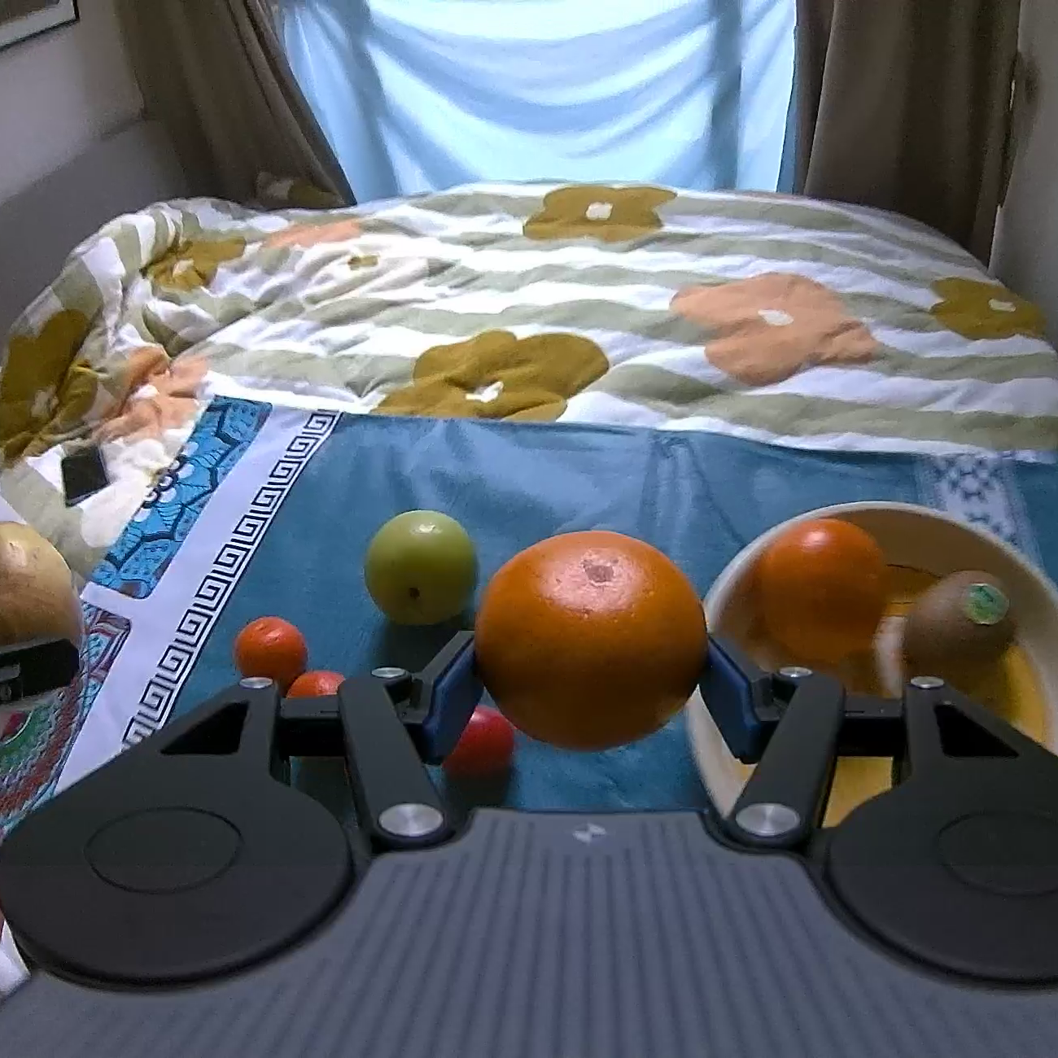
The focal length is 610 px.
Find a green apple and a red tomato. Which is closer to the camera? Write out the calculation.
Green apple: pixel (417, 565), depth ≈ 26.0 cm
Red tomato: pixel (481, 741), depth ≈ 22.3 cm
Depths: 22.3 < 26.0
Closer to the camera: red tomato
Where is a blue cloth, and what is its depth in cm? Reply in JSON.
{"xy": [563, 481], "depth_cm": 34.7}
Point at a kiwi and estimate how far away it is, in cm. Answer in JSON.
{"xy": [957, 622], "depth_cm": 22.1}
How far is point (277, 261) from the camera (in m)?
0.995
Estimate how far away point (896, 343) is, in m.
0.750
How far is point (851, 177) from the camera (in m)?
1.154
